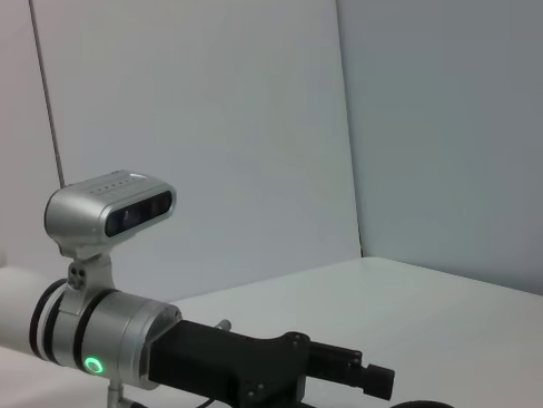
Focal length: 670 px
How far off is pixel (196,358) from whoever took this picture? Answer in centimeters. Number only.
40.7
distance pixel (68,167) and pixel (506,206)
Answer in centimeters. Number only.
51.6
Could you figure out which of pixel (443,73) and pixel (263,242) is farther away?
pixel (263,242)
